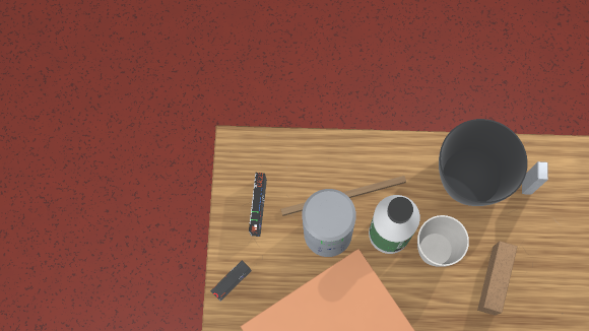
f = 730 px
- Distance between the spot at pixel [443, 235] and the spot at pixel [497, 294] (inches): 4.3
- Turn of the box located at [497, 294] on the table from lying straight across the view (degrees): 73
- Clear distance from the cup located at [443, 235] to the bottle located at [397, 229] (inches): 0.2
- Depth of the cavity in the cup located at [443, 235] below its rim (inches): 2.5
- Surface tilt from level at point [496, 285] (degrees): 1
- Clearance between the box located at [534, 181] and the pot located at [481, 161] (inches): 0.5
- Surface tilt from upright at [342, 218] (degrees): 90
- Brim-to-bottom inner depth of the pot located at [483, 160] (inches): 3.0
